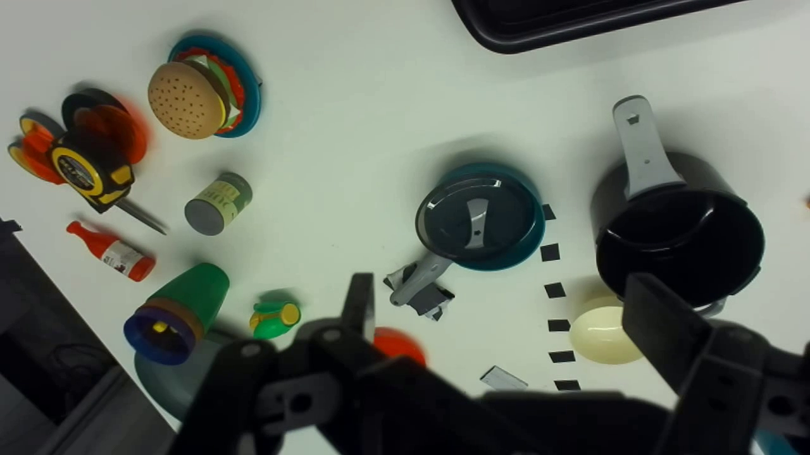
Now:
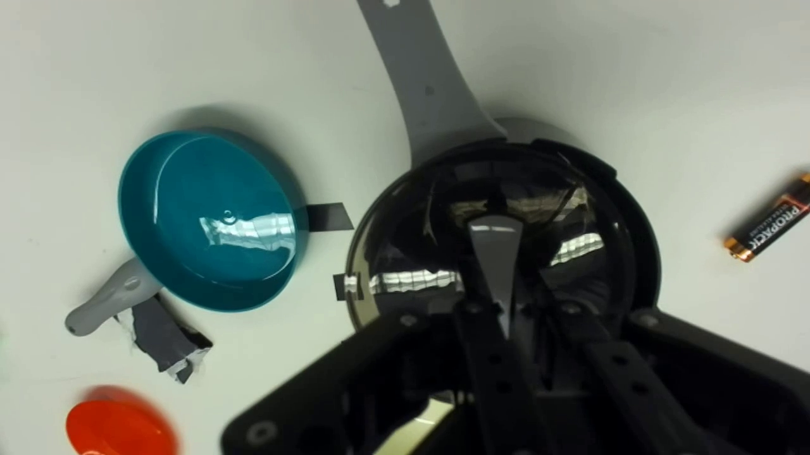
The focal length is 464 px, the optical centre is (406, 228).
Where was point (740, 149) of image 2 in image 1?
out of view
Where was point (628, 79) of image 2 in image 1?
[742, 119]
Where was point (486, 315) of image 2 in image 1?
on the gripper
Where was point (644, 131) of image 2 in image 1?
[752, 146]
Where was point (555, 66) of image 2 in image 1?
[694, 116]
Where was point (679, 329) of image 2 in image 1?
on the gripper
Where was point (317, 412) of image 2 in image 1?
on the gripper
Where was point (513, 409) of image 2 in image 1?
on the gripper
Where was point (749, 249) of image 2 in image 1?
out of view
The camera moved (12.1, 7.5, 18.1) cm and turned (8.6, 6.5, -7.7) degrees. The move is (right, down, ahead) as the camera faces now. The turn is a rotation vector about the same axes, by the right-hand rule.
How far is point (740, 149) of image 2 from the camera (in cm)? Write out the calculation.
Match in image 1: out of view, so can't triangulate
Depth by eye ≈ 22.3 cm
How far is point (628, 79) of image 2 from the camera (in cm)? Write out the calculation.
Match in image 1: (742, 119)
Lens distortion: small
With the camera's turn undone = (742, 119) rotated by (-8.6, -6.5, 7.7) degrees = (669, 234)
Shift in y = 234 - 79 = 155 px
Pixels from centre = 234 - 228 = 6 px
Depth = (focal length · move down - pixels from centre · move ahead) / shift = (464 · 7.5 - 6 · 18.1) / 155 = (3480 - 108.6) / 155 = 3371.4 / 155 = 21.8 cm
